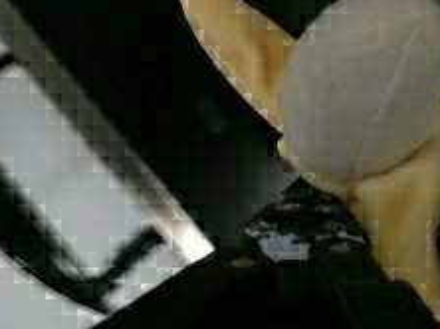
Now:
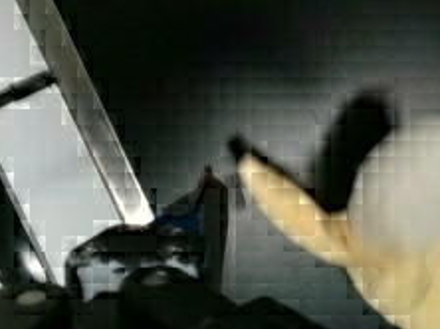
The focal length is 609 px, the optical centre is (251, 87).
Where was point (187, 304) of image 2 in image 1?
on the gripper
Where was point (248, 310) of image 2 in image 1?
on the gripper
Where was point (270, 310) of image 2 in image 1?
on the gripper
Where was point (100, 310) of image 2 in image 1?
on the gripper
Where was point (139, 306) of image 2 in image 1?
on the gripper
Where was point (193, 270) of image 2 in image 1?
on the gripper
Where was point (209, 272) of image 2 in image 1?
on the gripper
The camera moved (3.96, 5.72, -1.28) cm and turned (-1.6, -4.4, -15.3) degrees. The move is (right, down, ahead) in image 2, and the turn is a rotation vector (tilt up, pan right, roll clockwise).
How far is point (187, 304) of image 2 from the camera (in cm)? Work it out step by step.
Match in image 1: it moves with the camera, so can't triangulate
Depth ≈ 9.5 cm
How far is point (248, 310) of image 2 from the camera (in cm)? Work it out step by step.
Match in image 1: it moves with the camera, so can't triangulate
Depth ≈ 8.4 cm
